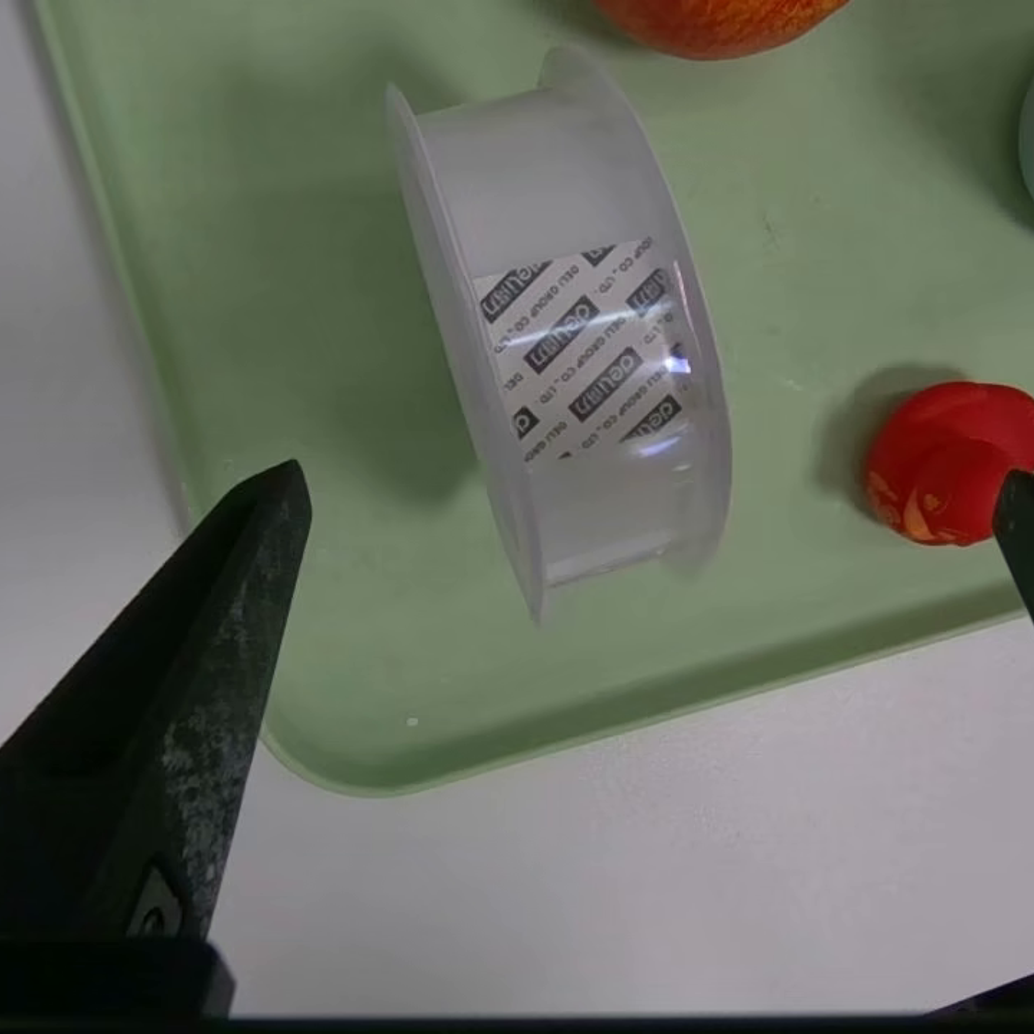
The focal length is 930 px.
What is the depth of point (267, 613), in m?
0.11
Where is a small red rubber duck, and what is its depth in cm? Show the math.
Location: (964, 432)
Edges: (900, 533), (1002, 385)
Span in the image = √((1002 - 900)² + (533 - 385)²) = 180 px
Real span ≈ 5.0 cm
Distance from the camera = focal length · real span / span in the image = 930 · 5.0 / 180 = 25.8 cm
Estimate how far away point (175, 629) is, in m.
0.09
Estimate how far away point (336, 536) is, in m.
0.24
